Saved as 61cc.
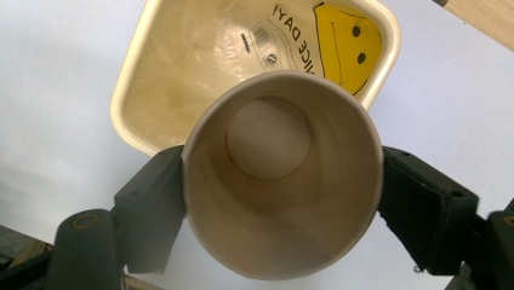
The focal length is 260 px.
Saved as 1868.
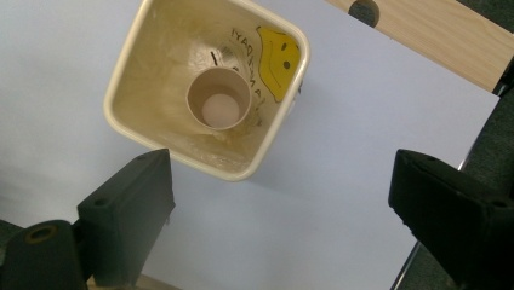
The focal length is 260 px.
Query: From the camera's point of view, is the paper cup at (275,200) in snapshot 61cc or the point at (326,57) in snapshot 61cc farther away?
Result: point at (326,57) in snapshot 61cc
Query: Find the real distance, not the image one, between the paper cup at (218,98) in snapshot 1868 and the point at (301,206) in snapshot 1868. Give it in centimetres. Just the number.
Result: 20.8
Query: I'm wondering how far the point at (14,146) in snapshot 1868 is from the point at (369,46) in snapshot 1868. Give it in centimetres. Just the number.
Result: 53.4
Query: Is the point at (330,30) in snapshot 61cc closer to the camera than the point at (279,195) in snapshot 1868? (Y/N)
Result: Y
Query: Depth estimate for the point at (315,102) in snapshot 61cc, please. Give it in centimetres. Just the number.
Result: 11.6
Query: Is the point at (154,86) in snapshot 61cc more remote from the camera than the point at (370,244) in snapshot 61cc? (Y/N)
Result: N
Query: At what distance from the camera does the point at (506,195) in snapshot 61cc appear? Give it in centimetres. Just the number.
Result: 36.0
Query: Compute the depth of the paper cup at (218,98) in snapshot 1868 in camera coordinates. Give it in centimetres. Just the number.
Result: 37.6
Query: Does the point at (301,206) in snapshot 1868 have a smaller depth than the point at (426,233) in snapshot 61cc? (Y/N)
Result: N
